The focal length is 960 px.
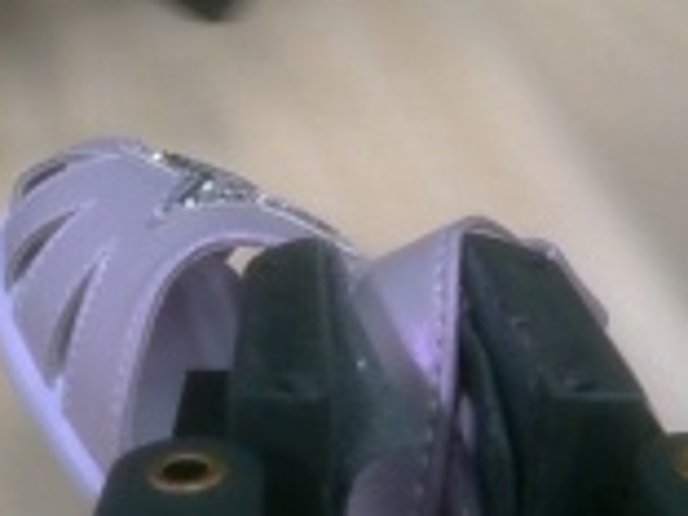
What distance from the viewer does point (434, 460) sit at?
9.0cm

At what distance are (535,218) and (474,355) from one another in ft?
0.496

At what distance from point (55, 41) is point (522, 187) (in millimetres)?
162

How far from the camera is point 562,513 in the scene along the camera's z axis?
76mm

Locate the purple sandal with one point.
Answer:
[138, 262]

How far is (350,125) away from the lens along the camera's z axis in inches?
10.53

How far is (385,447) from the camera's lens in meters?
0.090

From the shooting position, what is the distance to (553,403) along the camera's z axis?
75mm

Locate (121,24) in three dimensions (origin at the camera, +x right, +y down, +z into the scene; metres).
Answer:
(-0.073, -0.077, 0.312)

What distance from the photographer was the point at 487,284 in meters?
0.093

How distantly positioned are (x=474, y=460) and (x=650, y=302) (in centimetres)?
14.2

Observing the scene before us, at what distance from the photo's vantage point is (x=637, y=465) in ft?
0.240

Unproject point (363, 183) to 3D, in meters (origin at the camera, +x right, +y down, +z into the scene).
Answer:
(0.005, -0.020, 0.252)

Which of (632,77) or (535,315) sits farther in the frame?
(632,77)

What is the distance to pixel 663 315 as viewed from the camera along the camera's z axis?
0.704 feet

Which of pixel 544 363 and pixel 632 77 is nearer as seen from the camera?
pixel 544 363
